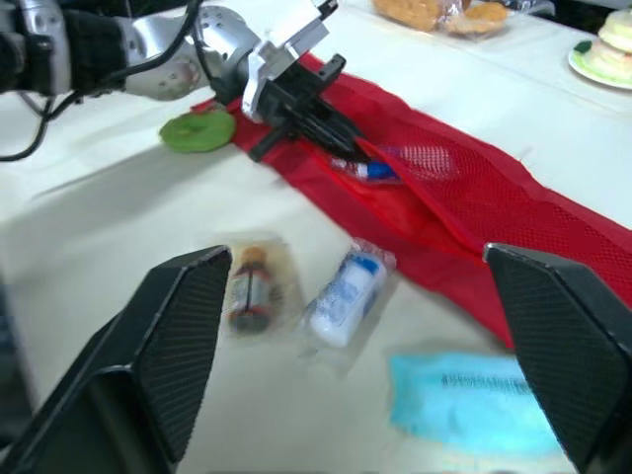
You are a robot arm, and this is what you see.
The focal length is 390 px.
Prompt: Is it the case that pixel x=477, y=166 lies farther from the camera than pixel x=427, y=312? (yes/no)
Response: Yes.

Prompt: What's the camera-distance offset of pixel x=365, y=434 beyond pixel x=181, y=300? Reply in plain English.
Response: Relative to the camera, pixel x=365, y=434 is deeper than pixel x=181, y=300 by 0.14 m.

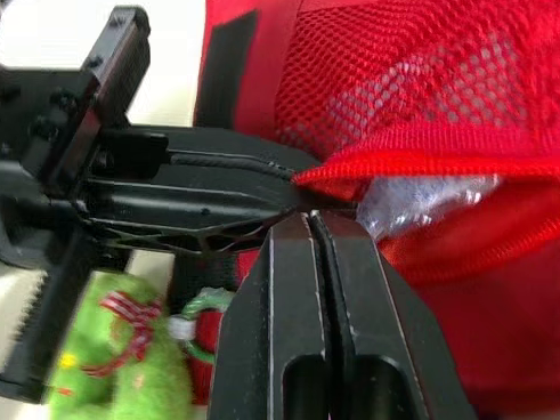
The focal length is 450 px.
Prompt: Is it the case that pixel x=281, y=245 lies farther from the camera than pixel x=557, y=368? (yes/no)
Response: No.

